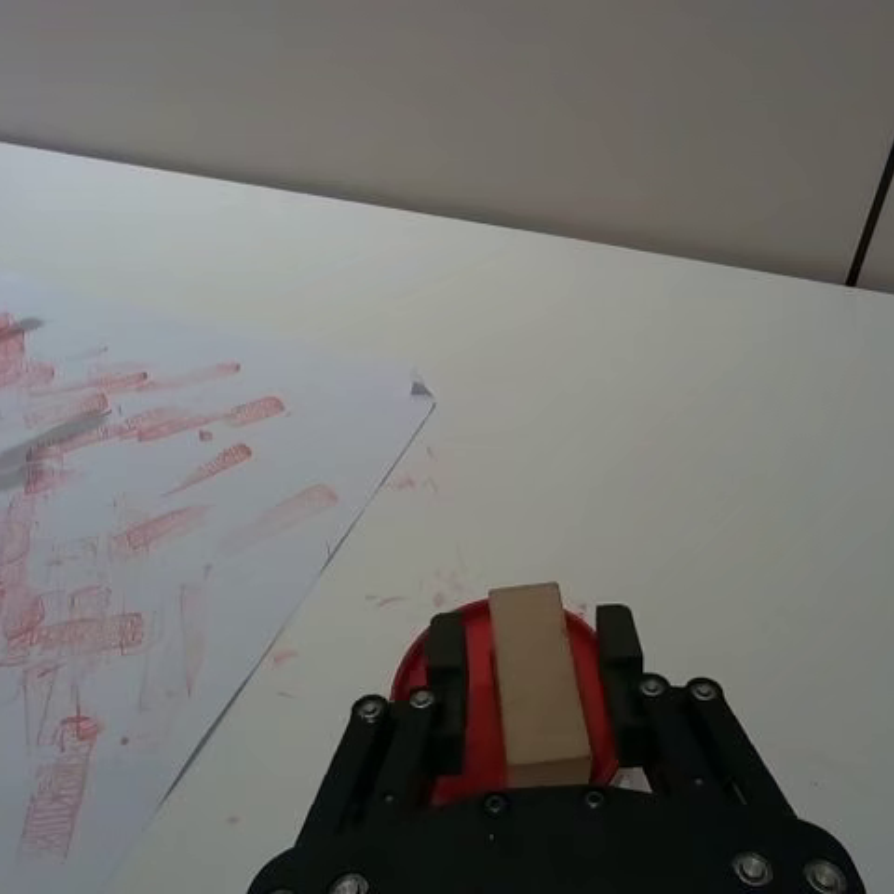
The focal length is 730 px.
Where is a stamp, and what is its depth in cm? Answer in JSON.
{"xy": [537, 693], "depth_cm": 15.1}
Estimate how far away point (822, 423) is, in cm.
30.0
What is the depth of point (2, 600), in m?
0.237
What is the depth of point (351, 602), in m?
0.239
